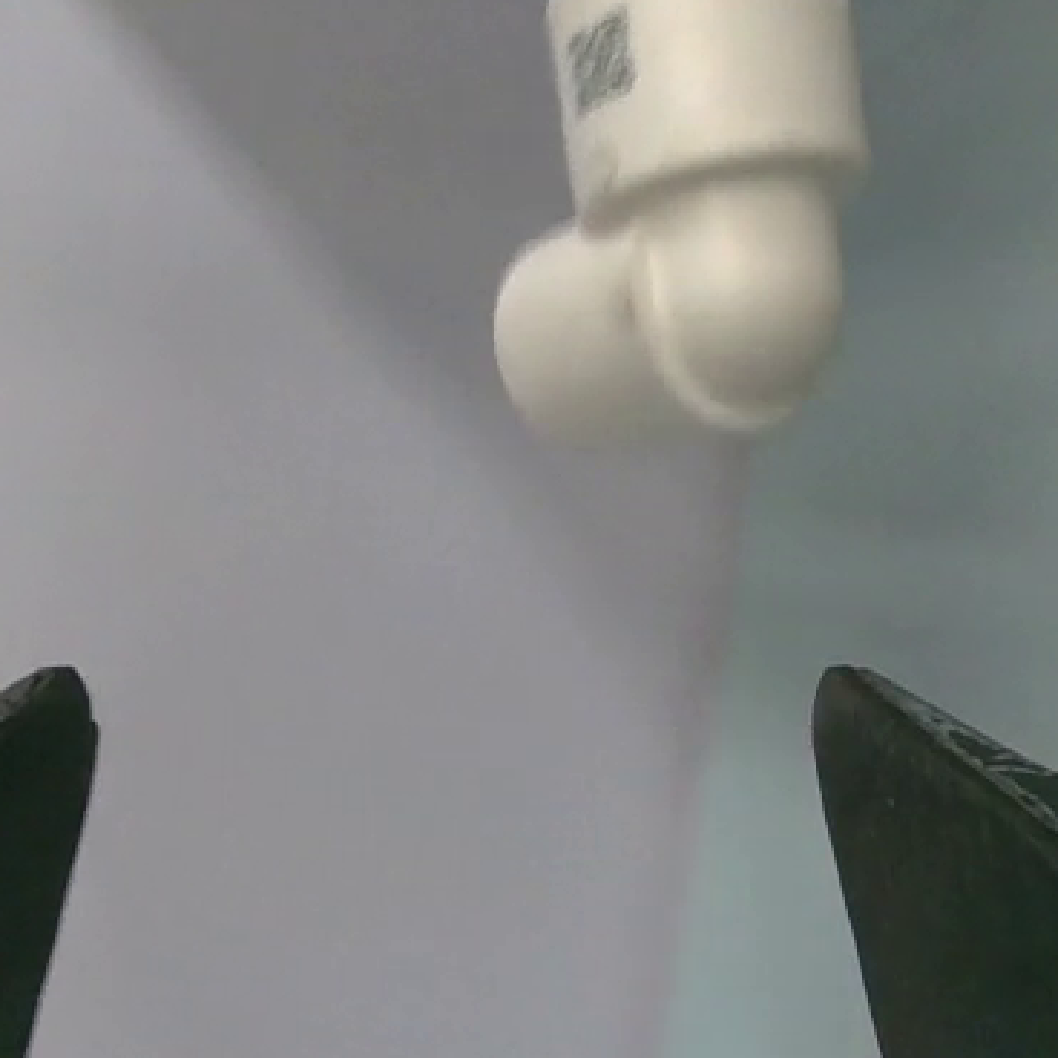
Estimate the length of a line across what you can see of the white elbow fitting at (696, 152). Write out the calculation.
Real span ≈ 3.5 cm
Edges: (564, 130), (850, 178)
Apparent span = √((850 − 564)² + (178 − 130)²) = 290 px
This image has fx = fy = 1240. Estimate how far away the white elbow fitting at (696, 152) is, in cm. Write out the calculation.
Distance from the camera = focal length × real span / apparent span = 1240 × 3.5 / 290 = 15.0 cm
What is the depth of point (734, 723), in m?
0.754
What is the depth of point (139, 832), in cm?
74.4
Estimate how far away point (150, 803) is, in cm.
74.5
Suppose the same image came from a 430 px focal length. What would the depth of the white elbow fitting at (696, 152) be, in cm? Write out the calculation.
Distance from the camera = focal length × real span / apparent span = 430 × 3.5 / 290 = 5.2 cm
